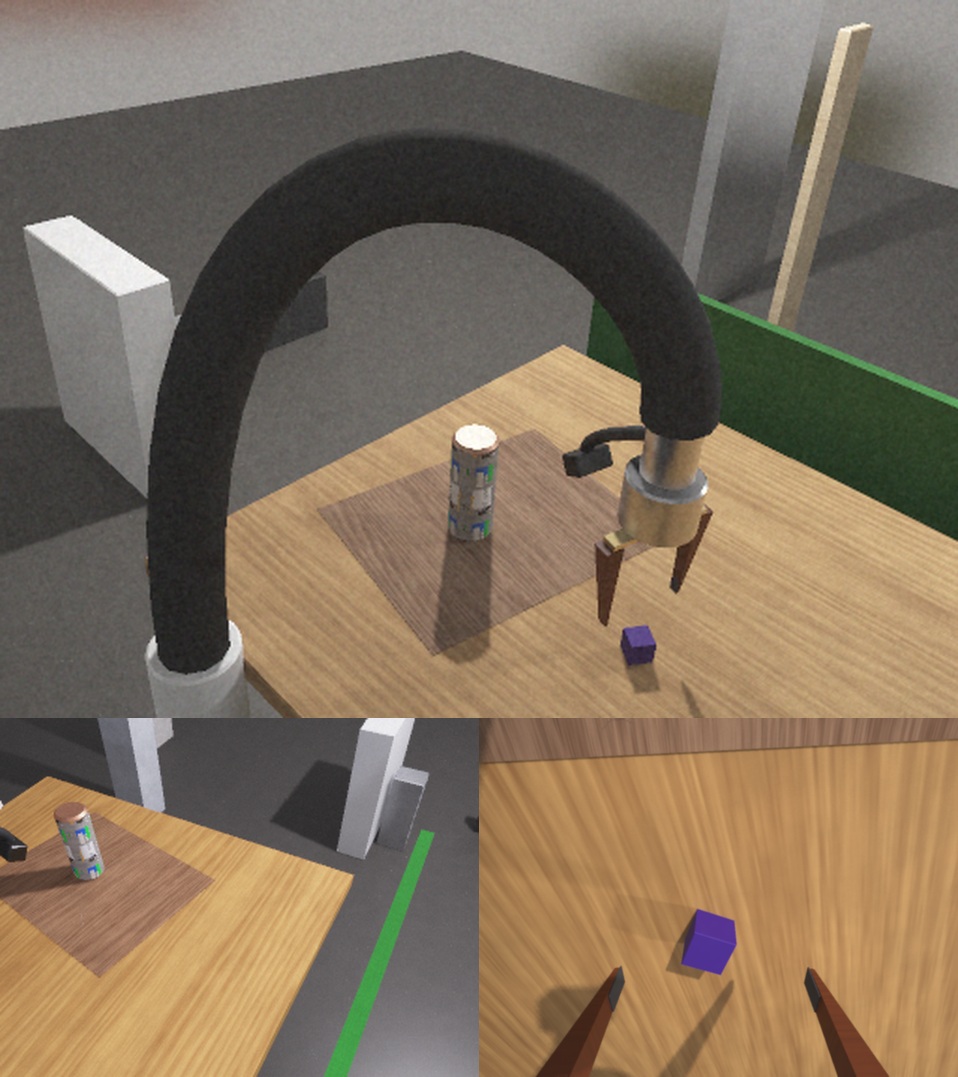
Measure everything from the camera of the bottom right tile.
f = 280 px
Prompt: Any idea how far the cube located at (709, 943) is from point (898, 764), in centimetres?
Response: 13.6

Prompt: What's nearer the camera in this picture, point (512, 988) or point (644, 900)?
Response: point (644, 900)

Prompt: In this image, which is closer: the cube located at (709, 943) or point (946, 1011)?
Response: cube located at (709, 943)

Prompt: Along the viewing direction, how far away is point (672, 920), in centimetres?
Response: 18.5

Prompt: What is the depth separation between point (550, 818) and point (893, 1011), the farther of the two, in centimetres?
Response: 8.0

Prompt: Estimate the distance that separates point (512, 988) and point (672, 920). In centimetres, please.
Response: 14.4

